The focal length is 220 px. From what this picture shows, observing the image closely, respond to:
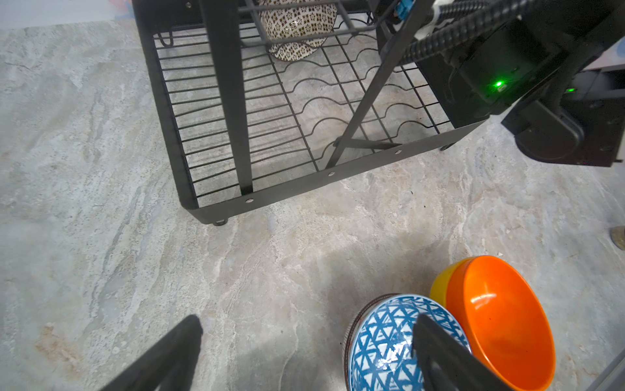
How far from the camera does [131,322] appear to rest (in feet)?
0.732

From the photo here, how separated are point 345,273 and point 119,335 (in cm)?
24.7

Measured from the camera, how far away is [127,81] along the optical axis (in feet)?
0.989

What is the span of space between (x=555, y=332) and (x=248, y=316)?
1.390 feet

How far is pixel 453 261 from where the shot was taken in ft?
1.022

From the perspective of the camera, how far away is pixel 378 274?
0.285 m

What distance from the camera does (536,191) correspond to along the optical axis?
15.00 inches

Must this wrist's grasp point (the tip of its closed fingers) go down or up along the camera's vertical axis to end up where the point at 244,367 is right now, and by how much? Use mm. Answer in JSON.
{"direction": "down", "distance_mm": 113}

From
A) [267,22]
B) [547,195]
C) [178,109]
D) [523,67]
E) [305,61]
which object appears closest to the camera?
[523,67]

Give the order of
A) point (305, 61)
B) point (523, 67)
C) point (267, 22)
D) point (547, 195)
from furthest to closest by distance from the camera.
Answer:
point (547, 195) > point (305, 61) > point (267, 22) > point (523, 67)

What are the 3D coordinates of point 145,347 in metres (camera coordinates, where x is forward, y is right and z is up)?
(0.219, -0.163, -0.138)

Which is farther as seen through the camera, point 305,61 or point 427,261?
point 305,61

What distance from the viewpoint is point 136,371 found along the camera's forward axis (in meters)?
0.064

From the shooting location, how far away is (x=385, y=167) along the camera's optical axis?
1.107ft

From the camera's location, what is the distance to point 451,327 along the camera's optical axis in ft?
0.674

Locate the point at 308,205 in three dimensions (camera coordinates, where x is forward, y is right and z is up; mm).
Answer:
(296, 1, -7)

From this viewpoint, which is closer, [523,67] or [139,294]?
[523,67]

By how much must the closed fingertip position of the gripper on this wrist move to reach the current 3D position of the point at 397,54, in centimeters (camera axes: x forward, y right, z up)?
(3.3, 5.3, 13.0)

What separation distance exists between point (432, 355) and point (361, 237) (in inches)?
8.61

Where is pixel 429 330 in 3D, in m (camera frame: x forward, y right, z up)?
(0.082, 0.046, -0.046)

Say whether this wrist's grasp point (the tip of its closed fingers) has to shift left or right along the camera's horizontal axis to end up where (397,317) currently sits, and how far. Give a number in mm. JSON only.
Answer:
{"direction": "right", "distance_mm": 79}

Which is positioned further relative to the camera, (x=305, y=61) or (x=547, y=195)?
(x=547, y=195)

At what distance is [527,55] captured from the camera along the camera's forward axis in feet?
0.626

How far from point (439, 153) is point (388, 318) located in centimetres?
28.6

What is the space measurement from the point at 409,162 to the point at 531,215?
0.223m

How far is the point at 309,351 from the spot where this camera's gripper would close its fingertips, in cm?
18.4

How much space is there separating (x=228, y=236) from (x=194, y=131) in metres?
0.141
